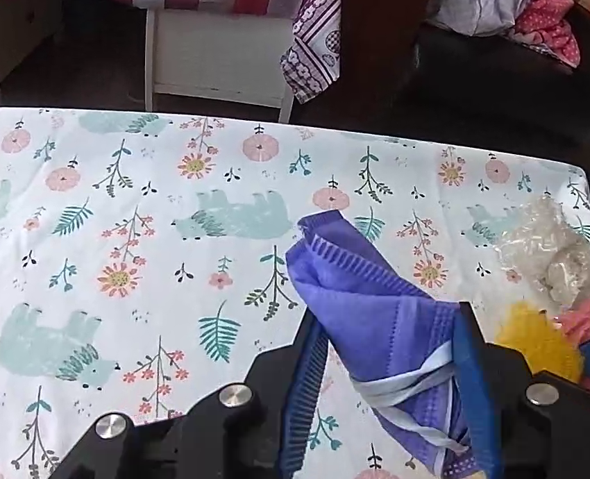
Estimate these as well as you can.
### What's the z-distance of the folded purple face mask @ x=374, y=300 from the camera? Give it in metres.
The camera is 0.110 m from the folded purple face mask @ x=374, y=300.

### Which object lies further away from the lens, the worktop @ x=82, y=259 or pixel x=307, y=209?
Pixel x=307, y=209 is further.

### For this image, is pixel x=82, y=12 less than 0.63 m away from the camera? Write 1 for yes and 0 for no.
0

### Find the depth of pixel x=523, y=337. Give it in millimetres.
The depth is 171 mm.

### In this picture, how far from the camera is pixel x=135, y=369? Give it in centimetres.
17.9 cm.

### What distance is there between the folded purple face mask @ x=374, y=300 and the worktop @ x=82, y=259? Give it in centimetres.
Close to 16.8 cm.

